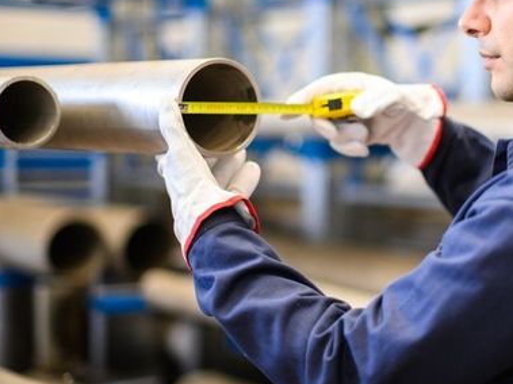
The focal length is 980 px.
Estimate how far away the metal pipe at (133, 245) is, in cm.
312.9
